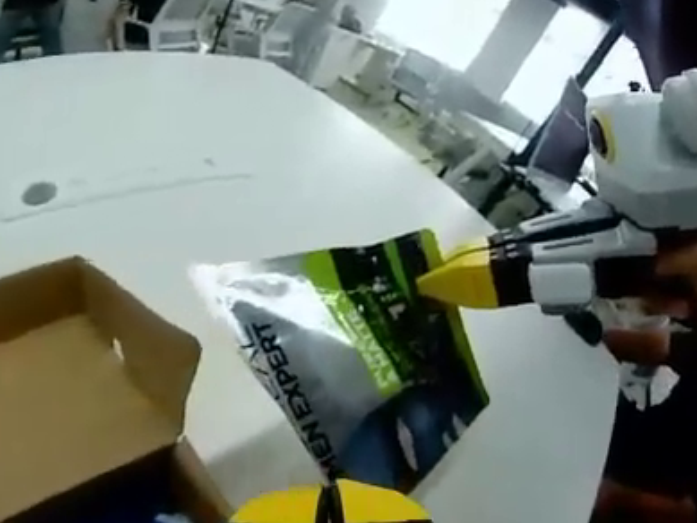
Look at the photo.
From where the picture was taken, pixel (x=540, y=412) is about 37 centimeters away.
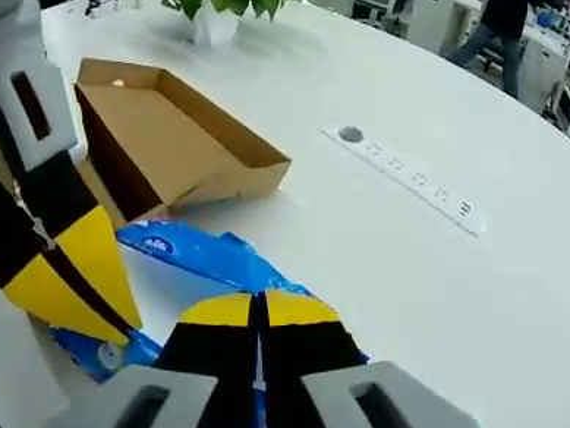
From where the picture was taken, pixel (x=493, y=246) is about 35 centimeters away.
